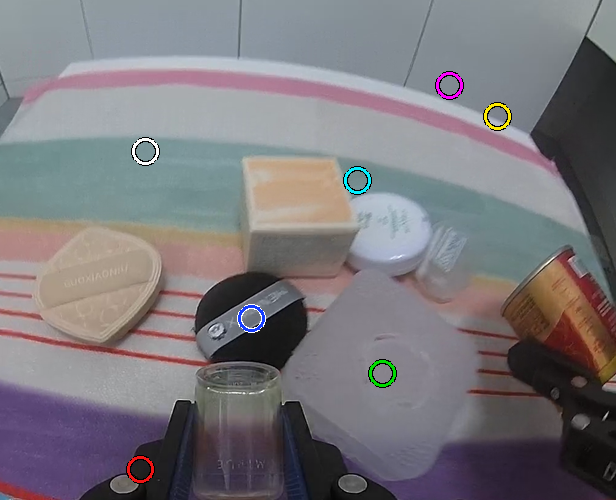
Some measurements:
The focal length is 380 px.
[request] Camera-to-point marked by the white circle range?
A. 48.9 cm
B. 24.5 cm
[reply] B. 24.5 cm
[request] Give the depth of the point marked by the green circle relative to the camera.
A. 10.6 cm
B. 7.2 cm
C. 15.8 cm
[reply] C. 15.8 cm
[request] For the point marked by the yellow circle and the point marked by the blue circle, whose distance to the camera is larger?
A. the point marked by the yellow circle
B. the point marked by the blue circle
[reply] A. the point marked by the yellow circle
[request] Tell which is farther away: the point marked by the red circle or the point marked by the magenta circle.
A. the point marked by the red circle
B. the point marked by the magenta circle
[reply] B. the point marked by the magenta circle
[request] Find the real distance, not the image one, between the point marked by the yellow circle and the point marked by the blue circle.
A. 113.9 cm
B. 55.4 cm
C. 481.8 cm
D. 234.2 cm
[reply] A. 113.9 cm
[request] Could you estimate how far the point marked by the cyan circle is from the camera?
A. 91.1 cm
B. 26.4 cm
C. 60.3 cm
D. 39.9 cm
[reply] B. 26.4 cm
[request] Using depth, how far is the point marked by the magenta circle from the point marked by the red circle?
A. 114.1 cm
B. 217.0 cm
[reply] A. 114.1 cm
